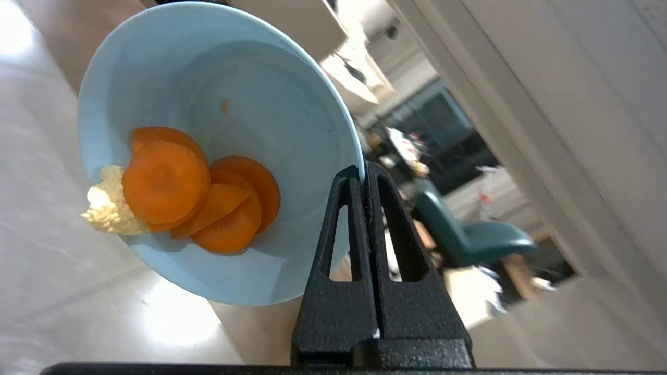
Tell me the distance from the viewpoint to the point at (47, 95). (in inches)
The point at (47, 95) sits about 36.9 inches away.
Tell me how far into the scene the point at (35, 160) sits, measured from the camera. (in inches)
Looks like 31.2 inches.
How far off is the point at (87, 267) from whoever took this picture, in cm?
Its depth is about 75.7 centimeters.
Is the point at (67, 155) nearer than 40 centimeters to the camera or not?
no
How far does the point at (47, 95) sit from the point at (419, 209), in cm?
The distance is about 123.9 centimeters.
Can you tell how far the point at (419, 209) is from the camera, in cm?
129.9 centimeters, roughly.
